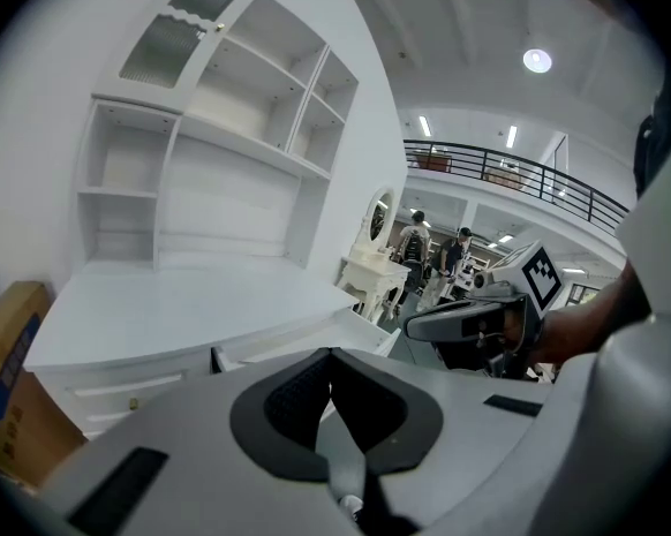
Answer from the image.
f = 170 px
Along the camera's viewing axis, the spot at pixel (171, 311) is 31.8 centimeters out.
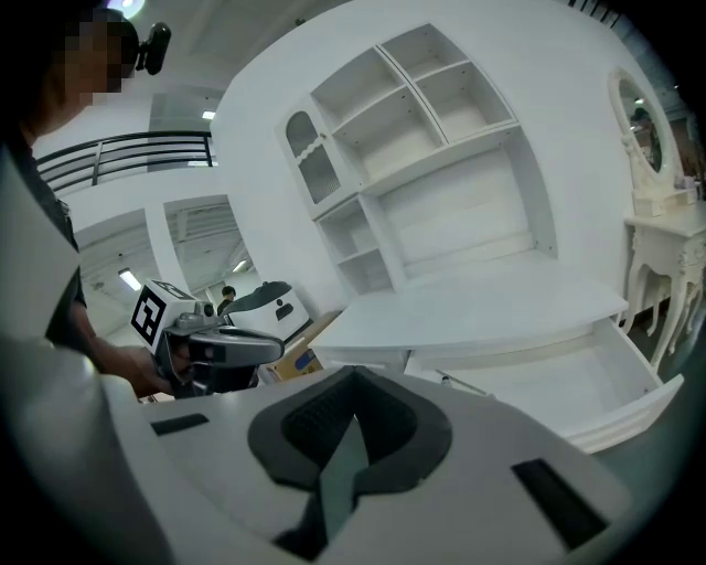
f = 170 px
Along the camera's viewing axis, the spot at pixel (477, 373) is 36.1 centimeters out.
